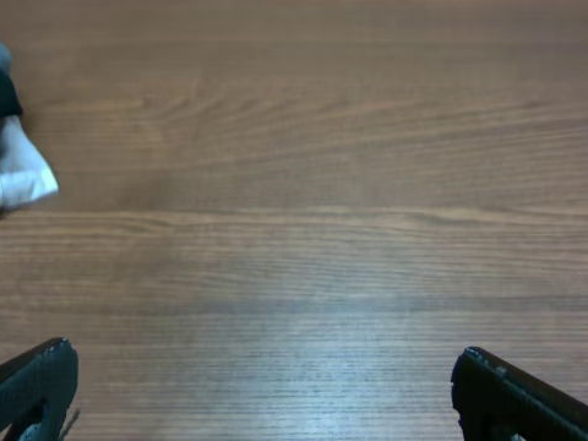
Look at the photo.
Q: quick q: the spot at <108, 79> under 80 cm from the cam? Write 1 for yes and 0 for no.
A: 1
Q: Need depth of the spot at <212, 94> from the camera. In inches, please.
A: Around 14.1 in
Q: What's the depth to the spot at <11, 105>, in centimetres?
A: Around 22.7 cm
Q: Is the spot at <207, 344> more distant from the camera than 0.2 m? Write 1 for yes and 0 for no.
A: 1
